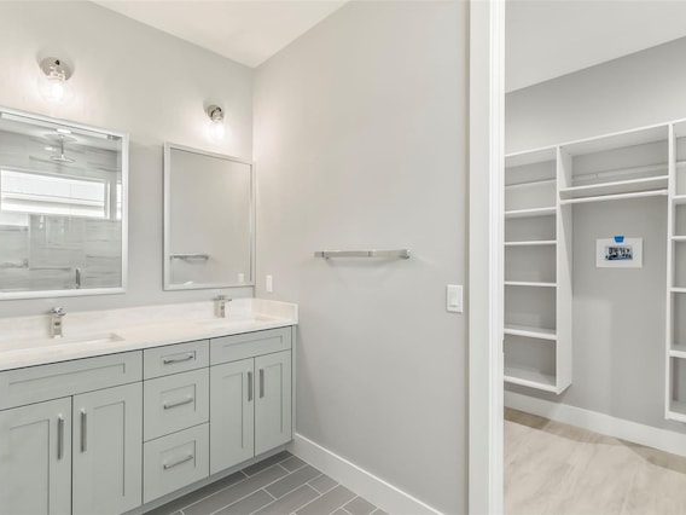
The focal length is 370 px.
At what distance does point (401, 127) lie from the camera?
1.87 metres

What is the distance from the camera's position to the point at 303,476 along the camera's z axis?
7.26ft

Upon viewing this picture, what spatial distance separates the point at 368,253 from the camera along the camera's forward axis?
195 cm

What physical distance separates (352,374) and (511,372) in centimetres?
168

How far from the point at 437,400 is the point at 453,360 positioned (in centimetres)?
22

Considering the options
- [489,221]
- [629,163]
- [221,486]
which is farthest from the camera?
[629,163]

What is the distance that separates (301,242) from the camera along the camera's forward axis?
8.15 ft

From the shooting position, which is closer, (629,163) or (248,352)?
(248,352)

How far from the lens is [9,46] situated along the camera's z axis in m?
1.96

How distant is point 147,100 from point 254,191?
0.87 meters

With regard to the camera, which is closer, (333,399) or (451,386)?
(451,386)

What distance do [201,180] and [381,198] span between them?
4.49 feet

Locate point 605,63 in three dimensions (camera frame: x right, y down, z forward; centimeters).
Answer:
(200, -147, 274)

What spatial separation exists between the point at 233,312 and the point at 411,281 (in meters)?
1.51

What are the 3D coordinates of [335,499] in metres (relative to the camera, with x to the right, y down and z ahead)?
(-0.04, 1.29, 1.99)

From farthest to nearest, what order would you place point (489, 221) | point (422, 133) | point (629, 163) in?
point (629, 163) > point (422, 133) > point (489, 221)

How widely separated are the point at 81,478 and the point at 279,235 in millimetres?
1646

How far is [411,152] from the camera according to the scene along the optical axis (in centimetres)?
183

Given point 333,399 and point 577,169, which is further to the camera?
point 577,169

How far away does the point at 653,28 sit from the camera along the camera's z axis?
2319 mm

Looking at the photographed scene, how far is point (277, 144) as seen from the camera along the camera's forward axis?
268cm

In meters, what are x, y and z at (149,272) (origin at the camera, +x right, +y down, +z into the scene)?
(-1.23, 0.10, 2.41)

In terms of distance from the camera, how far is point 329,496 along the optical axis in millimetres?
2020
